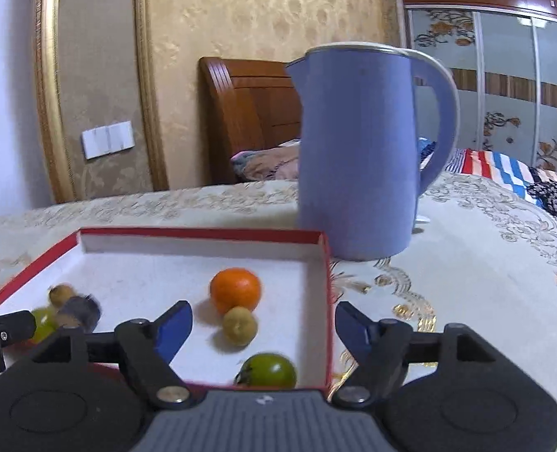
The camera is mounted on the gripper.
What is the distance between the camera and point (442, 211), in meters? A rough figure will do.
~0.45 m

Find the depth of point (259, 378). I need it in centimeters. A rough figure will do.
~16 cm

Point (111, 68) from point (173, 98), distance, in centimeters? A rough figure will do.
~29 cm

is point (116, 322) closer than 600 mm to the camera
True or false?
True

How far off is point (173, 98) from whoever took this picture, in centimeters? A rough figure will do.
~106 cm

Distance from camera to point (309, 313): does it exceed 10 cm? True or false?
True

